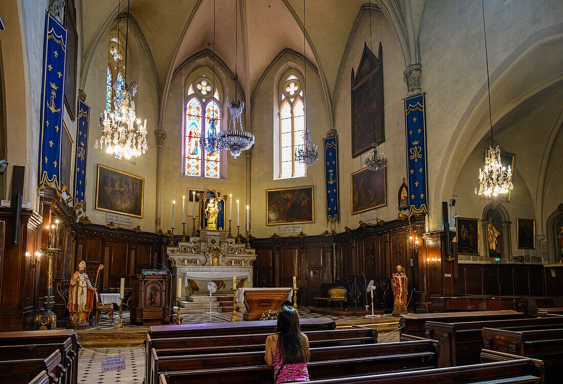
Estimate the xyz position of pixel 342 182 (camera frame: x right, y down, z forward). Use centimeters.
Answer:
(256, -39, 1984)

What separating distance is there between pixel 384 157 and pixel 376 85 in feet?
12.6

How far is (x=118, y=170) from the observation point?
1797 centimetres

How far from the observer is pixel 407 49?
52.0 feet

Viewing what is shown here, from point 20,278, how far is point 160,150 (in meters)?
12.2

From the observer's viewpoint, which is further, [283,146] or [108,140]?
[283,146]

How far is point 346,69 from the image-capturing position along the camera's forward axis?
20.3 meters

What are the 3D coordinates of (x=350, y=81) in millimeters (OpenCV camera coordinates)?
(2891, -4630, 19766)

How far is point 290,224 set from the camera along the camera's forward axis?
69.3 ft

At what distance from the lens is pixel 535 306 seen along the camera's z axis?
38.5ft

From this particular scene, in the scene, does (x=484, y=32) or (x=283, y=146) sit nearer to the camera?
(x=484, y=32)

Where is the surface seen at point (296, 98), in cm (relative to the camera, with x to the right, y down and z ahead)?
(72, -446, 2259)

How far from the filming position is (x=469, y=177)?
17.0 meters

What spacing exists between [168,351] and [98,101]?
567 inches

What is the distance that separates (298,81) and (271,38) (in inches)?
92.7

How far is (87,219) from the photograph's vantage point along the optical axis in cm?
1584

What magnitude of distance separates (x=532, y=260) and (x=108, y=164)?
635 inches

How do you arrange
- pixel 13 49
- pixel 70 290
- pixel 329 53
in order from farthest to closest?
pixel 329 53 > pixel 70 290 > pixel 13 49

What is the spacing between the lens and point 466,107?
13656 mm

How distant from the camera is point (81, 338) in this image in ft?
33.7

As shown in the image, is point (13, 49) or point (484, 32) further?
point (484, 32)

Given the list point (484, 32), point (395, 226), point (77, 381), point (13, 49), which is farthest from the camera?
point (395, 226)

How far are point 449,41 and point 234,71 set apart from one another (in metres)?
11.3
